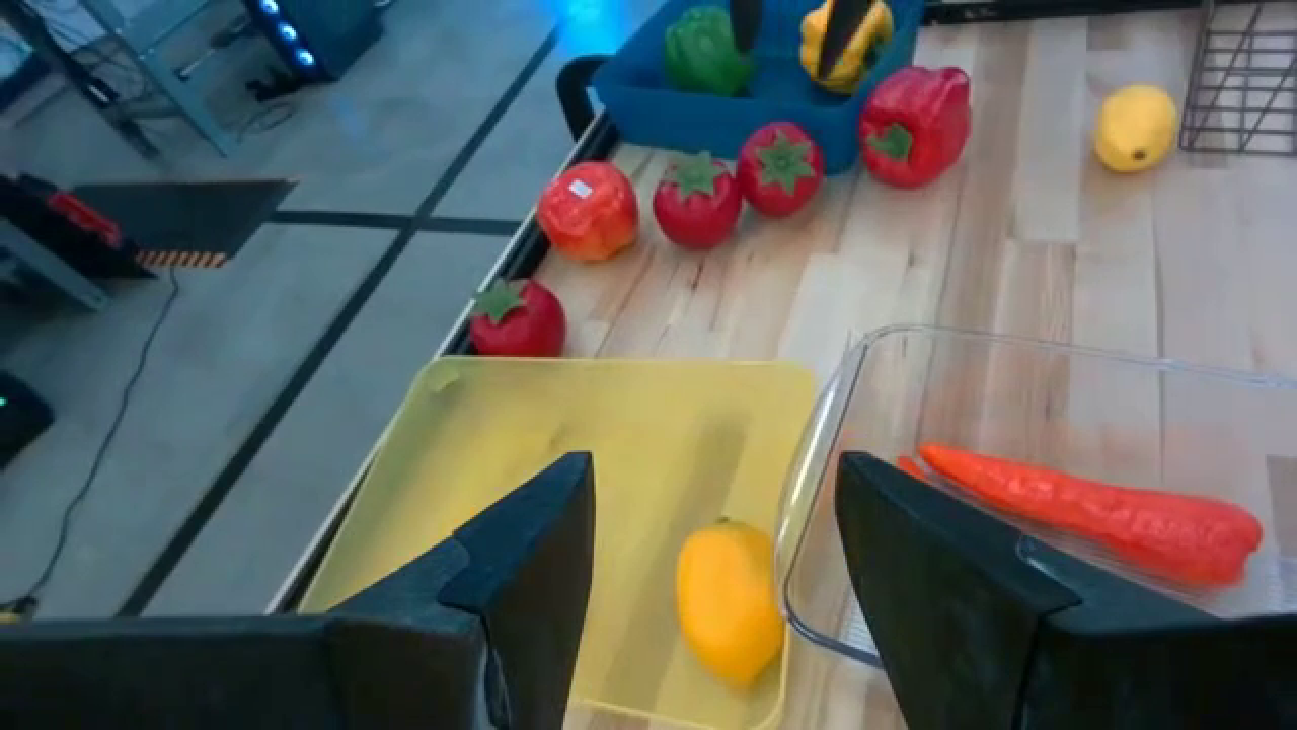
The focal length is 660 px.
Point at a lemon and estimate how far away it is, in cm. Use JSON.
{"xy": [1137, 112], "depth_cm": 43.9}
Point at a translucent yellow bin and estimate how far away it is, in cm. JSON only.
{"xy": [685, 426], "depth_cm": 42.5}
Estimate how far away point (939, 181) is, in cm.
50.7
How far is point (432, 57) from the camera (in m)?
2.981
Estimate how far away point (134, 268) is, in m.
2.436
